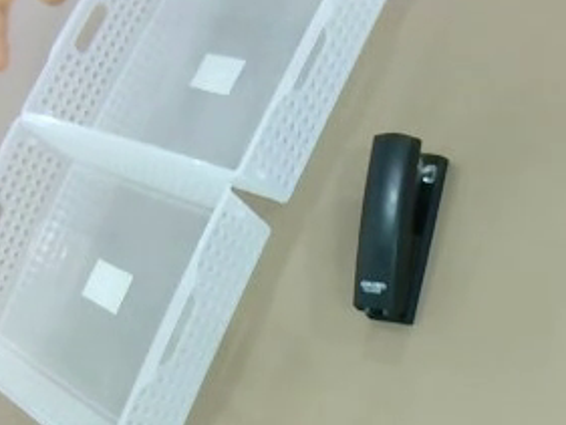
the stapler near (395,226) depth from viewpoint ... 444 mm.
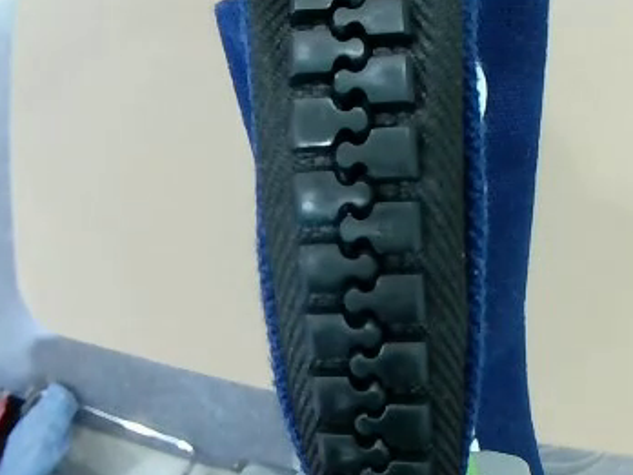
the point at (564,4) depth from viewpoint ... 337 mm.
